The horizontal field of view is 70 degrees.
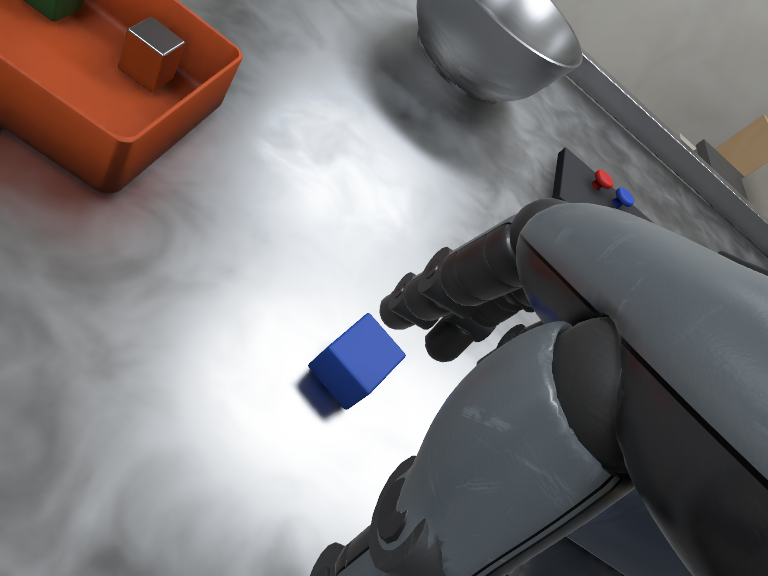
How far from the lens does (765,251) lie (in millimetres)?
1005

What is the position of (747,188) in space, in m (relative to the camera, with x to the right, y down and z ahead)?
(1.165, -0.319, 1.761)

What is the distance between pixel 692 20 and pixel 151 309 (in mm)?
3634

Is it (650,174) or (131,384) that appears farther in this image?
(650,174)

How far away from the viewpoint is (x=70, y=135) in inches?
11.80

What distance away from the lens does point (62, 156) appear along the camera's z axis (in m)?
0.31

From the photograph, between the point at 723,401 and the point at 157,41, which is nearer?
the point at 723,401

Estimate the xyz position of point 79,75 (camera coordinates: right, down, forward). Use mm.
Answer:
(-199, -139, 360)

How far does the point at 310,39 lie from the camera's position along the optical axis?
0.54m

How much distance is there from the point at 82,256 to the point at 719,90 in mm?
3822

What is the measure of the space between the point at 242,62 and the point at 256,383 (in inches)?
11.38

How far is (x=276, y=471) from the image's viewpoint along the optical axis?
30.0 cm

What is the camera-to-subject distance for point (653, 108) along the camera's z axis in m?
3.42

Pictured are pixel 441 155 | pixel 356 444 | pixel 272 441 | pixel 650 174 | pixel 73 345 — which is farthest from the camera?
pixel 650 174

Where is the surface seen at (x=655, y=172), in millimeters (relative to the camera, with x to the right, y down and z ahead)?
(454, -193, 918)

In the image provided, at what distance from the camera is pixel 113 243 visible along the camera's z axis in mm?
316

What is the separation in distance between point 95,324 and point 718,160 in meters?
1.99

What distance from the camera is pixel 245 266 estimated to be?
0.36 metres

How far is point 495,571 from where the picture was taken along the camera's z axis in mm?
97

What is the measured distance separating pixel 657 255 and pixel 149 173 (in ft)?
1.11

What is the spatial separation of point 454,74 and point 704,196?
593mm

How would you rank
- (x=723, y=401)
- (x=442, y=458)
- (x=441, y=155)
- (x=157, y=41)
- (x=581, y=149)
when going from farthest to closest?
1. (x=581, y=149)
2. (x=441, y=155)
3. (x=157, y=41)
4. (x=442, y=458)
5. (x=723, y=401)
